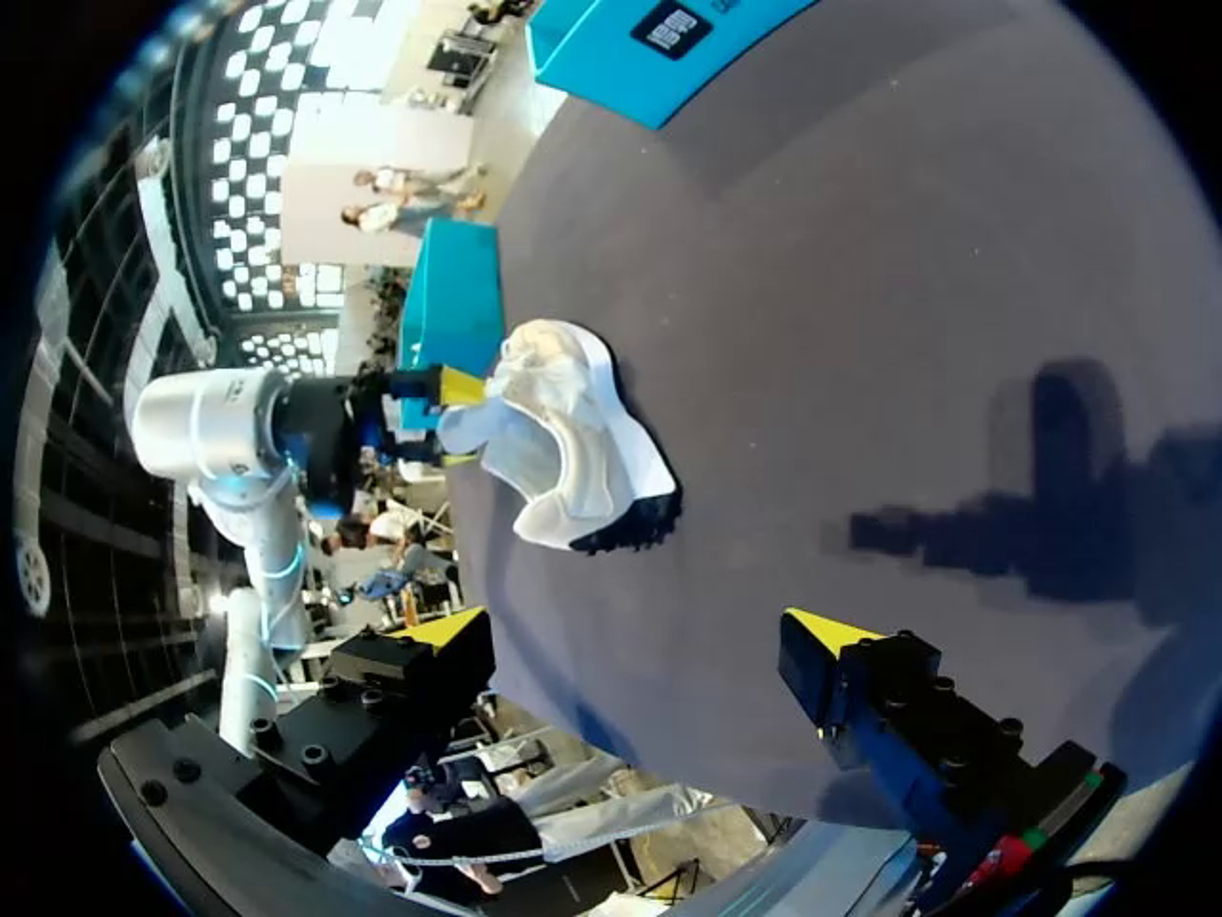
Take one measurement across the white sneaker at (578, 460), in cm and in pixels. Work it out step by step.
Real size: about 20.9 cm
Edges: (499, 366), (647, 541)
Apparent size = sqrt((647 - 499)^2 + (541 - 366)^2) = 229 px
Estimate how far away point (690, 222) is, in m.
0.29
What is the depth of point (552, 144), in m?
0.48
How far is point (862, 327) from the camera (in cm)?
19.4
